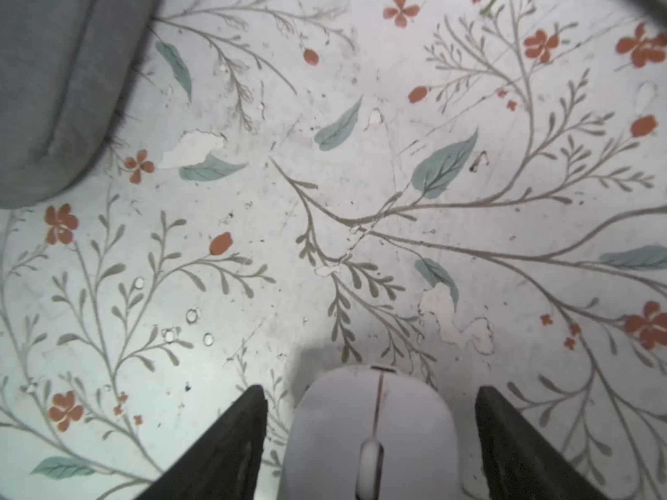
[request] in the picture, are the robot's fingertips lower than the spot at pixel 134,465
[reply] No.
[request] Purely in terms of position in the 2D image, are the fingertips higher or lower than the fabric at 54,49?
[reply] Lower.
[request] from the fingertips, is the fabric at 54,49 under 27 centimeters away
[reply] Yes.
